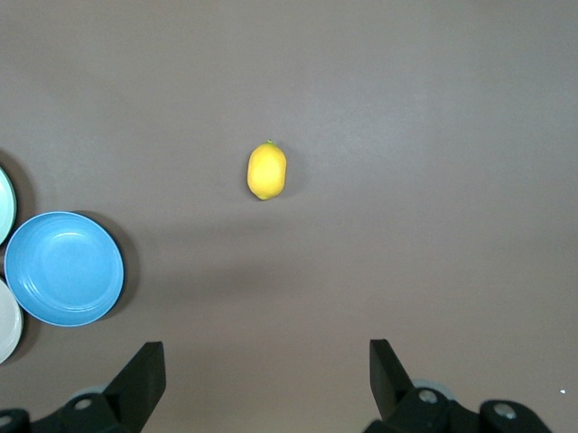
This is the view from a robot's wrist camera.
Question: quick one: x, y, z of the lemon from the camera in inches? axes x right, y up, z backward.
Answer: -1.4, 3.3, -20.4

